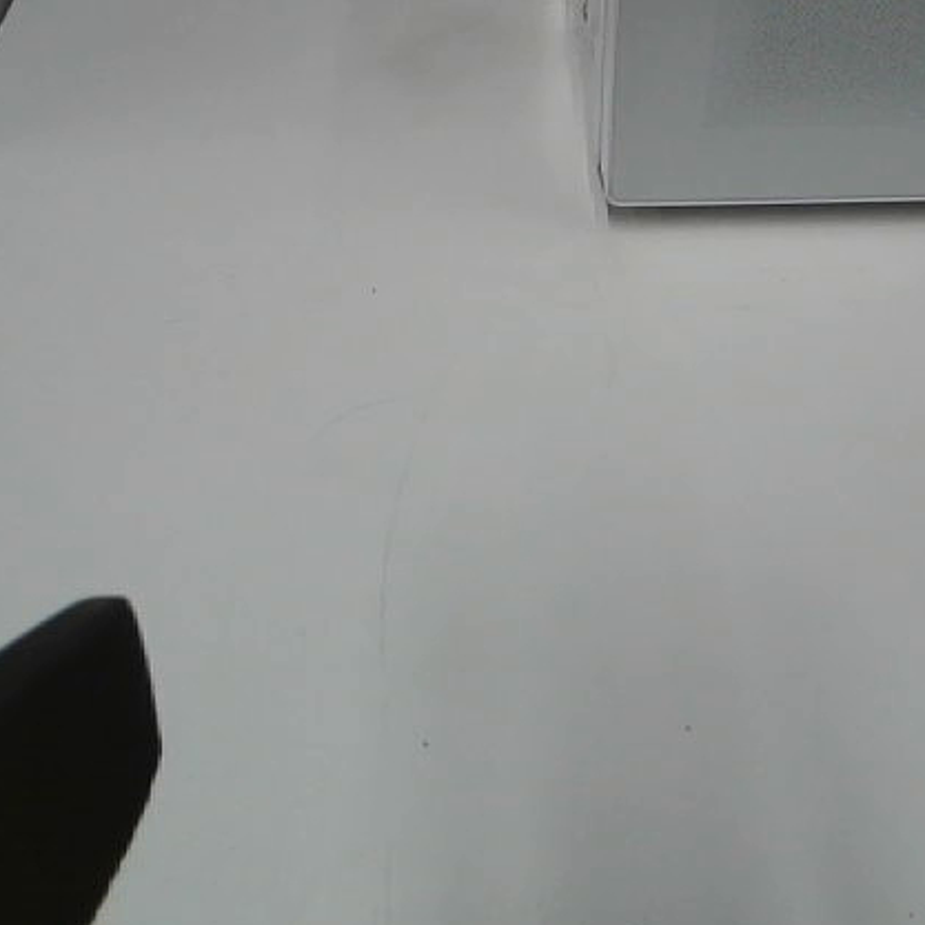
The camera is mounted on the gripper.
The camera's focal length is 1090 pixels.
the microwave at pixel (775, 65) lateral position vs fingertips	right 89 millimetres
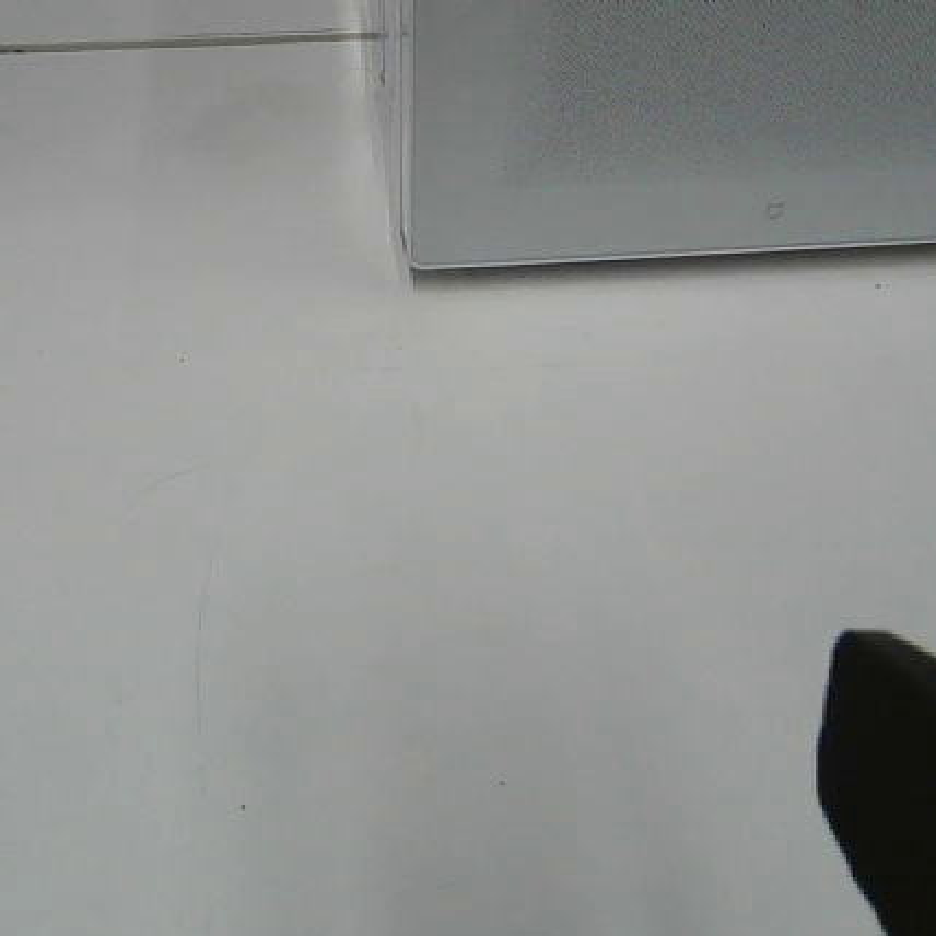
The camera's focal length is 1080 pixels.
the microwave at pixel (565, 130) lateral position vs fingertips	right 81 millimetres
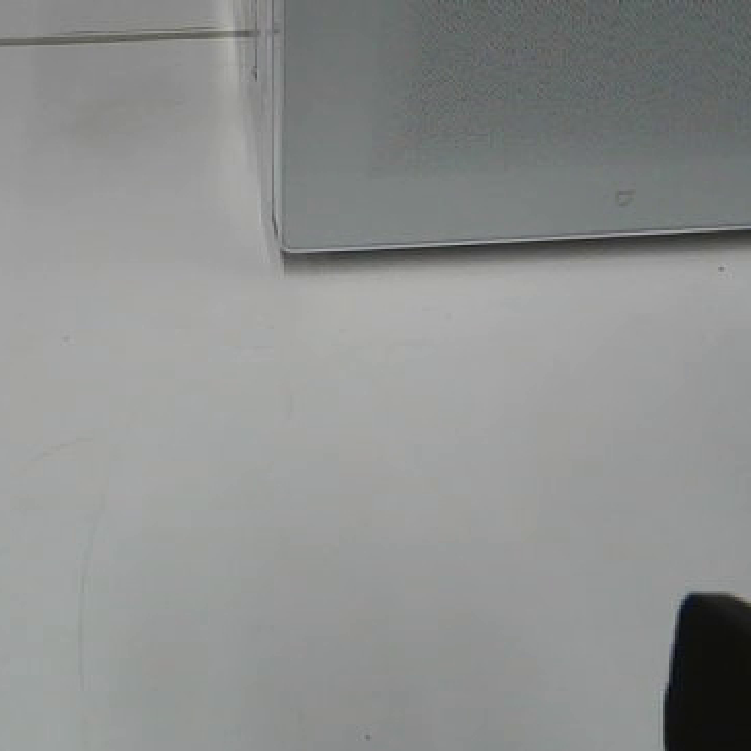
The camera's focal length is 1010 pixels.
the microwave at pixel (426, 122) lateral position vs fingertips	right 80 millimetres
